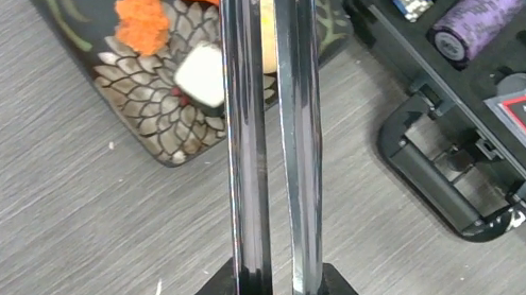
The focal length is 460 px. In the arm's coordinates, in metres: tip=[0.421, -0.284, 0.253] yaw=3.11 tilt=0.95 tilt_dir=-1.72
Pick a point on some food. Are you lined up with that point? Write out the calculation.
Food: at (141, 33)
Going straight down, the gripper lands at: (239, 252)
Gap right in the image ≈ -0.073 m
Gap up in the image ≈ 0.157 m
Image right, in the arm's axes = (cos(yaw), sin(yaw)) = (cos(3.11), sin(3.11)) = (-1.000, 0.032)
Image up, in the arm's axes = (-sin(yaw), cos(yaw)) = (-0.032, -1.000)
Move = gap right × image right + gap up × image up = -0.073 × (-1.000, 0.032) + 0.157 × (-0.032, -1.000) = (0.068, -0.159) m
Goal = tip + move = (0.421, -0.284) + (0.068, -0.159) = (0.489, -0.443) m
Length of the move = √(0.068² + (-0.159)²) = 0.173 m
Lined up (within 0.02 m)? 0.173 ≥ 0.02, so no
